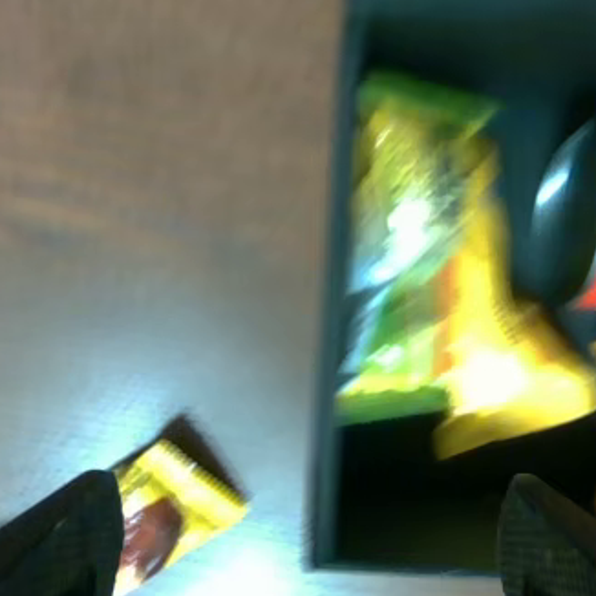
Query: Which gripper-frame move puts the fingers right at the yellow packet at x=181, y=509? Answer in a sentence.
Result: Along the gripper's own axes, the yellow packet at x=181, y=509 is offset from the fingertips by 54 millimetres to the left, 127 millimetres down and 121 millimetres forward.
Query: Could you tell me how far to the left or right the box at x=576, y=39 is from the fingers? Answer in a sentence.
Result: To line the gripper up with the box, it needs to move 90 millimetres to the right.
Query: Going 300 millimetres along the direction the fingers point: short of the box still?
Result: no
